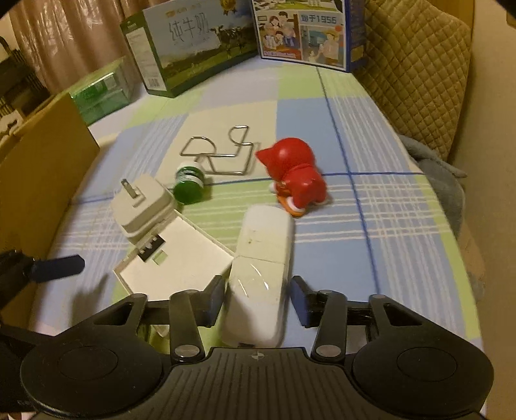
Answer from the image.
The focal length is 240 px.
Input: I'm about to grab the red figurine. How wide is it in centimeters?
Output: 4.3
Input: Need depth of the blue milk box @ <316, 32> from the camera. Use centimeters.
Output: 35.4
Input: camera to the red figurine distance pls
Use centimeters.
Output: 19.3
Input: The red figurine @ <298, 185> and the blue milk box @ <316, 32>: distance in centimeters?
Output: 38.5
